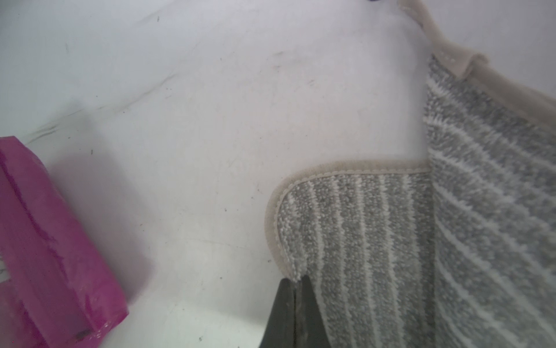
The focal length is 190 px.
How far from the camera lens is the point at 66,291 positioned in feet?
0.318

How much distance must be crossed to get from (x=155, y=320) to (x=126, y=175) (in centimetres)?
8.4

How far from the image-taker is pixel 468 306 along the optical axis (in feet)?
0.260

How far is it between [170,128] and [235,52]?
58mm

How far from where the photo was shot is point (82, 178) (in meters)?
0.128

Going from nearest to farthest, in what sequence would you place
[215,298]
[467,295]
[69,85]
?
[467,295], [215,298], [69,85]

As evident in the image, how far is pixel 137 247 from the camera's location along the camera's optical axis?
11.9 cm

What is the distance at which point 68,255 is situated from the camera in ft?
0.342

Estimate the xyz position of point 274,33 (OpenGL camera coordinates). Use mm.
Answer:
(-4, 75, -111)

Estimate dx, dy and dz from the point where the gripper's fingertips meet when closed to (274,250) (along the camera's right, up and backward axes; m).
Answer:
(-0.004, 0.012, -0.009)

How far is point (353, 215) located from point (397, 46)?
0.269ft

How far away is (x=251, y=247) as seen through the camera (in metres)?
0.108

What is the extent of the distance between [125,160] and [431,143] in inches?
6.76

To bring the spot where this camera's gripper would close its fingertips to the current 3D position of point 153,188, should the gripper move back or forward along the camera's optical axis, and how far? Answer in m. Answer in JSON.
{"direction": "forward", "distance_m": 0.024}

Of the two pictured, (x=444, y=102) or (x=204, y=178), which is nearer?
(x=444, y=102)

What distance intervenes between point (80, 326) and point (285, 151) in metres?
0.128

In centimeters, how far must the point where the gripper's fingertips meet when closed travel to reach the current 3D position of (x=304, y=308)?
2.6

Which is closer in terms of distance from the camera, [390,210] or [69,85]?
[390,210]

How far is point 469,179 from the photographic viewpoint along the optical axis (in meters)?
0.080

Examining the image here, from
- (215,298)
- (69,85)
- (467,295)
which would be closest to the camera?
(467,295)

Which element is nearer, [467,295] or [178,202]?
[467,295]

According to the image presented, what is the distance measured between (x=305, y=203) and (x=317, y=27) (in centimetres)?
9.0

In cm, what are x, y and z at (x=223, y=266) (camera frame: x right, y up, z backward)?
(-3.3, -4.9, -11.0)

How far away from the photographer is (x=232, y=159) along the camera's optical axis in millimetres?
112

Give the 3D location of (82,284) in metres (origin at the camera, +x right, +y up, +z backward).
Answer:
(-0.104, -0.054, -0.101)

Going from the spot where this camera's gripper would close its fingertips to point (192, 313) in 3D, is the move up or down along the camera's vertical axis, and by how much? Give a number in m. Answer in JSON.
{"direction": "down", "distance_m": 0.025}

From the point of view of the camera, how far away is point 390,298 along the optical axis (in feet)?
0.300
